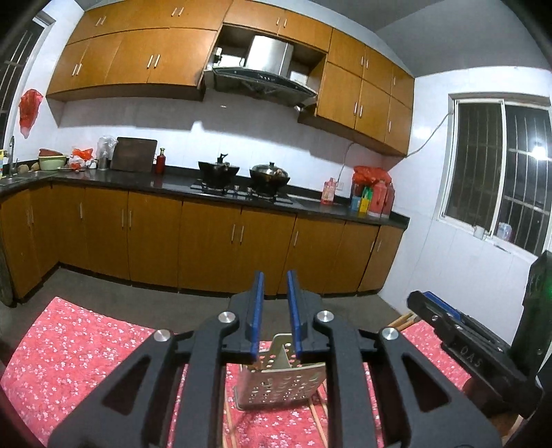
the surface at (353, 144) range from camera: 2.0 m
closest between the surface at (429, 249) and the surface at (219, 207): The surface at (219, 207)
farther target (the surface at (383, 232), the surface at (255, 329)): The surface at (383, 232)
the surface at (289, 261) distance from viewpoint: 1.5 m
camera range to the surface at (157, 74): 1.1 m
